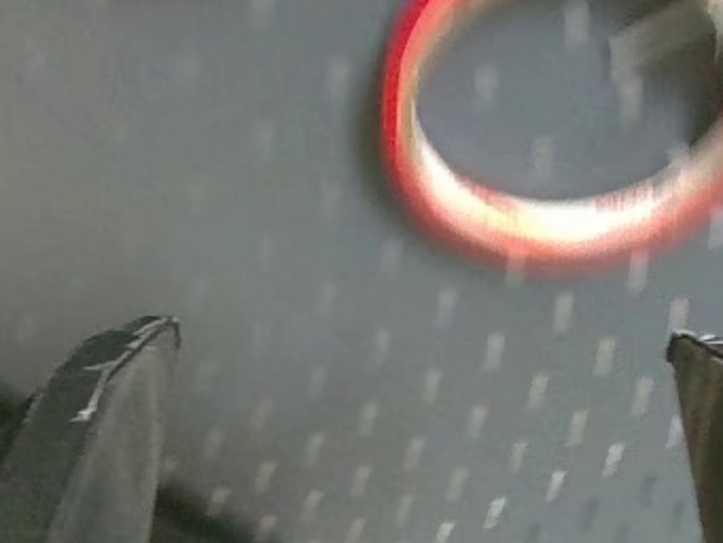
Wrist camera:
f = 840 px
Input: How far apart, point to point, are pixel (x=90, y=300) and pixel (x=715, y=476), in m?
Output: 0.186 metres
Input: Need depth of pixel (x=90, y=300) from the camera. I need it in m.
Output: I'd estimate 0.243 metres.
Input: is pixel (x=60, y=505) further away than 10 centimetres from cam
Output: No.
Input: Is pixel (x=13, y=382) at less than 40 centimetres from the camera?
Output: Yes.
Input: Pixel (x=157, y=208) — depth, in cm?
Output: That's 22.3 centimetres.
